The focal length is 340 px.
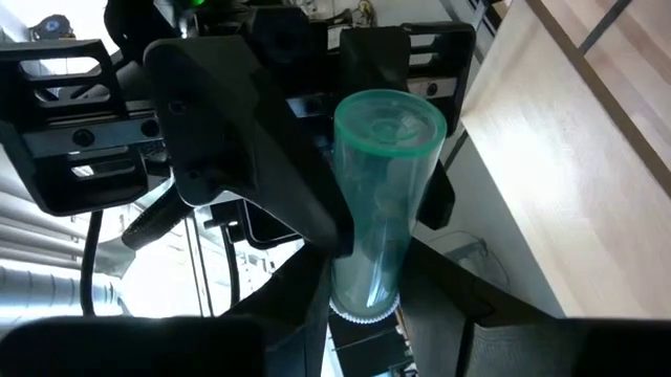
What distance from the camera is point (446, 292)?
0.222 feet

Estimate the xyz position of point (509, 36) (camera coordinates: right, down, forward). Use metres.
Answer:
(0.162, -0.147, 0.318)

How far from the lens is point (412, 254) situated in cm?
8.9

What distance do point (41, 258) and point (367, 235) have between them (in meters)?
2.962

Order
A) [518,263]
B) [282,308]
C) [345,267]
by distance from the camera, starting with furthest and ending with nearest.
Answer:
1. [518,263]
2. [345,267]
3. [282,308]

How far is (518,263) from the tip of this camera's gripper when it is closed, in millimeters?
2787

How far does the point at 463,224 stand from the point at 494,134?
3120 mm

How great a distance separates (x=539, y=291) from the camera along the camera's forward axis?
7.680 ft

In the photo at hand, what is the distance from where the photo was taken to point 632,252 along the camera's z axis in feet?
0.870

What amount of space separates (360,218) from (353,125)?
0.023 metres

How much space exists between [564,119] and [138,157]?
1.029 feet

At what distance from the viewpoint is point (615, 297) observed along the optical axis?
0.299 m

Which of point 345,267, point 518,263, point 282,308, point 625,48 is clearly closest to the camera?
point 282,308

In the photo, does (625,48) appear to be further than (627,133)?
Yes

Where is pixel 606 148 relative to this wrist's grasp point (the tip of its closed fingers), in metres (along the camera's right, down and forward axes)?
(0.193, -0.052, 0.144)

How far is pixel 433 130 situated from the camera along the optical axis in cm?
7.5

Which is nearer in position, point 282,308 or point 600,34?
point 282,308

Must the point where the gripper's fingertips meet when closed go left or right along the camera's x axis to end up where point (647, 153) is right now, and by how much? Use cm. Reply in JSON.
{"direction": "right", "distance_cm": 20.2}

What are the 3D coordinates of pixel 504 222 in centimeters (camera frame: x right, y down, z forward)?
(124.6, 23.2, 252.0)

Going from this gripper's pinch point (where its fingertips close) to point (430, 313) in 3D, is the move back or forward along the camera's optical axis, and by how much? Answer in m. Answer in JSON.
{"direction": "back", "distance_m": 0.034}

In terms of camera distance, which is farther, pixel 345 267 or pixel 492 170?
pixel 492 170

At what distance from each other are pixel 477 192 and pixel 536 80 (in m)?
2.676

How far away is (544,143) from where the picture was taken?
1.051 ft

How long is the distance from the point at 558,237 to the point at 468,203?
2869mm

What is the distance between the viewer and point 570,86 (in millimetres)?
266

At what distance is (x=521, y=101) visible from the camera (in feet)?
1.083

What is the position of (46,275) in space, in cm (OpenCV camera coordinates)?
(-174.6, 50.8, 201.5)
